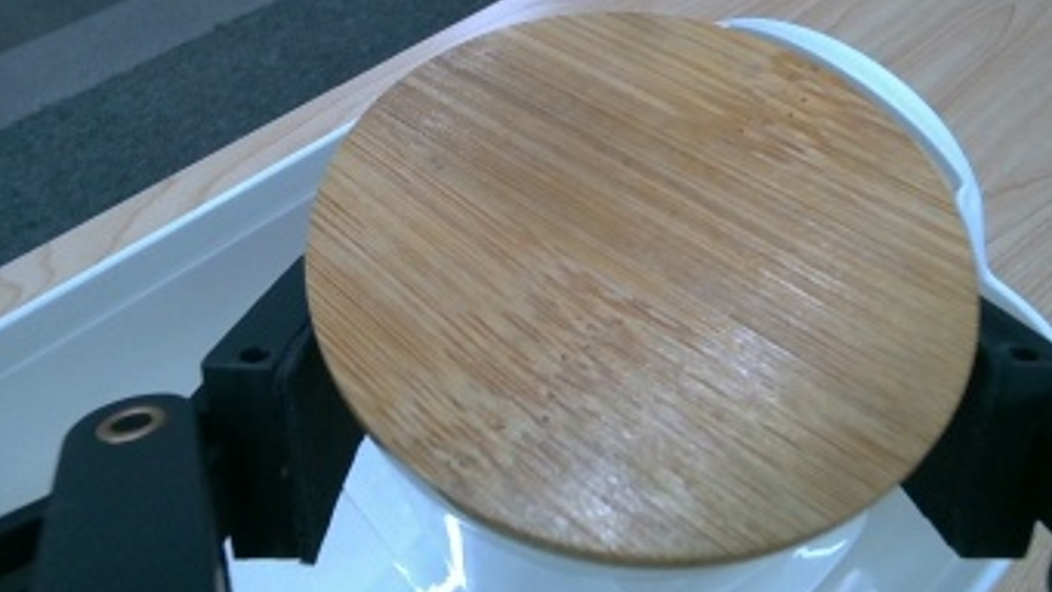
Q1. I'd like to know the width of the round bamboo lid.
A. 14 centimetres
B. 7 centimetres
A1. B

